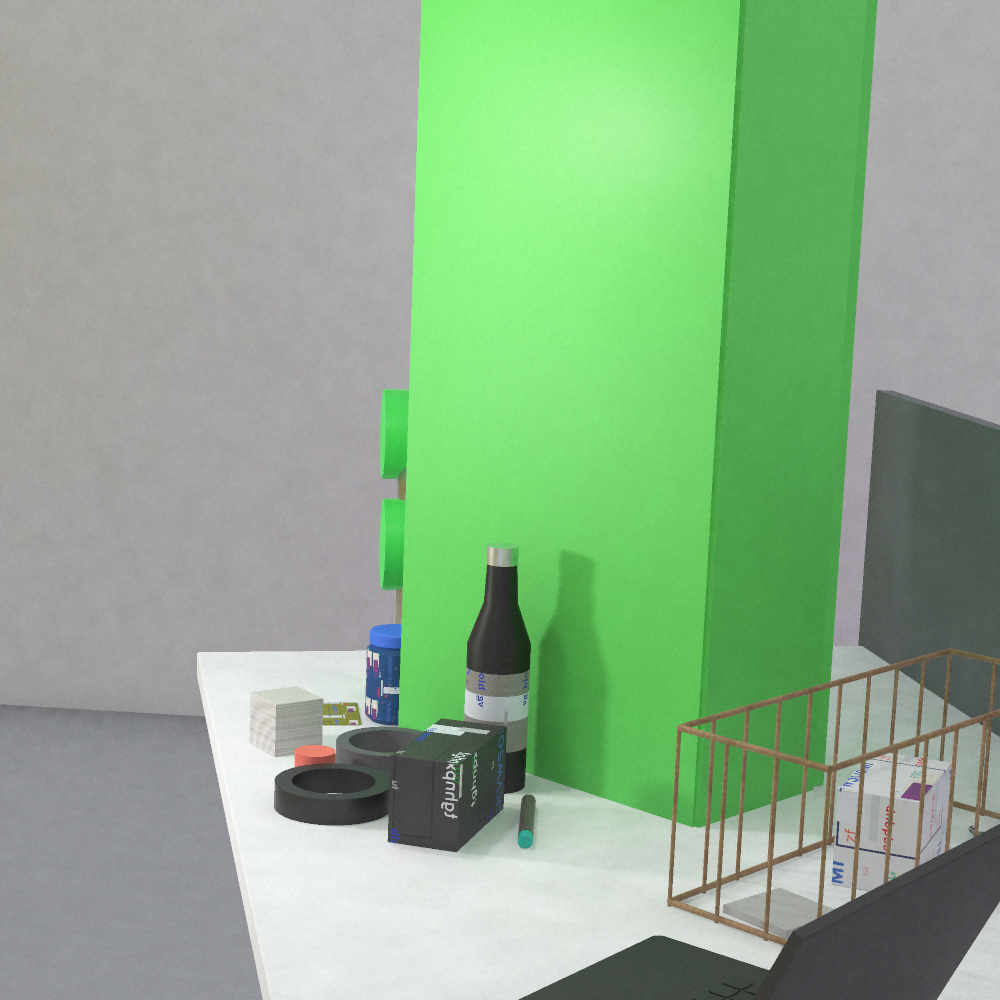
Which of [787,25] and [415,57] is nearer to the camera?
[787,25]

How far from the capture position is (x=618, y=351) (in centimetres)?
184.7

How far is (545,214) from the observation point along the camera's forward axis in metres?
1.894

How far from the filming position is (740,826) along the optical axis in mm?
1700

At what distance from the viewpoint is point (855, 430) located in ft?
16.981

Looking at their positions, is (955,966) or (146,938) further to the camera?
(146,938)

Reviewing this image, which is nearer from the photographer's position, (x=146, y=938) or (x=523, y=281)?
(x=523, y=281)

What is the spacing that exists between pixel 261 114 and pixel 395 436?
122.34 inches

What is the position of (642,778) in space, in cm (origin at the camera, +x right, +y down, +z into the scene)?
(13.1, 25.6, 187.6)

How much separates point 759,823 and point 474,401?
0.485 m

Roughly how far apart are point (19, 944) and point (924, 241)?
108.27 inches

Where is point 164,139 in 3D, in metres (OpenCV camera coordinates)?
(-0.851, -0.914, 5.182)

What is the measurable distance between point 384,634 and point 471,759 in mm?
368

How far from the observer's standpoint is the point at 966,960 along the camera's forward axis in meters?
1.556

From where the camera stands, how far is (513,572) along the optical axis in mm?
1895

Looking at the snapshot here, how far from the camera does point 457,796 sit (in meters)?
1.740

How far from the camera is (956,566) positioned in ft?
7.484

